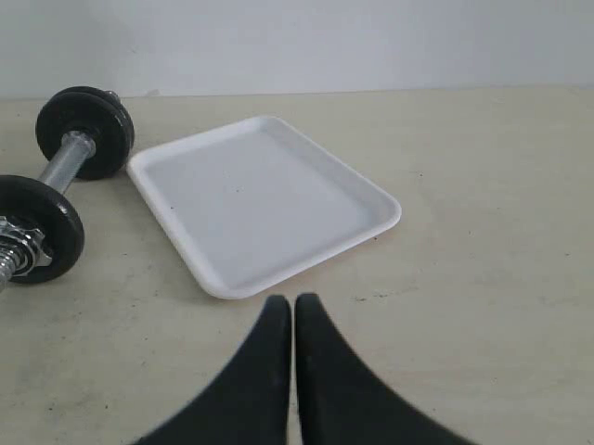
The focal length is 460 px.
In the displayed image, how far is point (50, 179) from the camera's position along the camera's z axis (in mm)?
397

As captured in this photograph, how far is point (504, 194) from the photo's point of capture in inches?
17.51

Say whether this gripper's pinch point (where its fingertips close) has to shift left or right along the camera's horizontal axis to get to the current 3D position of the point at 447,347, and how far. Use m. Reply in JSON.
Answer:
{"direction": "right", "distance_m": 0.102}

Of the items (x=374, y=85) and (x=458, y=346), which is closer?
(x=458, y=346)

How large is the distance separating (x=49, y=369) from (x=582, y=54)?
0.700 meters

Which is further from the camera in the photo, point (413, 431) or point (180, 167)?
point (180, 167)

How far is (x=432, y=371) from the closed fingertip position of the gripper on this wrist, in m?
0.209

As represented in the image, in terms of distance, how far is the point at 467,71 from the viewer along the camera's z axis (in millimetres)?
637

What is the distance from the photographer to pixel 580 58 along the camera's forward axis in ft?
2.039

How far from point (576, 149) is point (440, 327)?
314 millimetres

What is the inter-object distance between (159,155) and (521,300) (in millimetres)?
390

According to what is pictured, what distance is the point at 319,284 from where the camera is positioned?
0.357 meters

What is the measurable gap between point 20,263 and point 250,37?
1.351ft

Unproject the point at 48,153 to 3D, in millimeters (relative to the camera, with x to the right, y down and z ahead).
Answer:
(-255, -51, 476)

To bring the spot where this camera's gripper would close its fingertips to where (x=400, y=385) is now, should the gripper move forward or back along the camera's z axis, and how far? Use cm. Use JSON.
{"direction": "forward", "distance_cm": 16.6}

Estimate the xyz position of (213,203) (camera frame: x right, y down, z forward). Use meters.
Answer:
(-0.081, 0.001, 0.448)

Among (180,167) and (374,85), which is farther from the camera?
(374,85)

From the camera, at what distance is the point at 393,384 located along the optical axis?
11.30 inches

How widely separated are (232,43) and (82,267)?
37.2cm

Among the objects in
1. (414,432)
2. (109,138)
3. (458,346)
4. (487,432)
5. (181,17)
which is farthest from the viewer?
(181,17)

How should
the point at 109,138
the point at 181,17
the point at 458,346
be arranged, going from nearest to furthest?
1. the point at 458,346
2. the point at 109,138
3. the point at 181,17

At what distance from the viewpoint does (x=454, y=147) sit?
20.44 inches

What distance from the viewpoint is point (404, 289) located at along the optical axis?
34.9 cm

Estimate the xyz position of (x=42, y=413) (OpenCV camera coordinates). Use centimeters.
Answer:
(-15.4, 12.8, 28.0)

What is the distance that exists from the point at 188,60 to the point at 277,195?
29.5 centimetres

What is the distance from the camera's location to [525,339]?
311mm

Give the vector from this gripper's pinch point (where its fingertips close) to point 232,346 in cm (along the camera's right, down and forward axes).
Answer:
(-4.3, 6.6, 19.4)
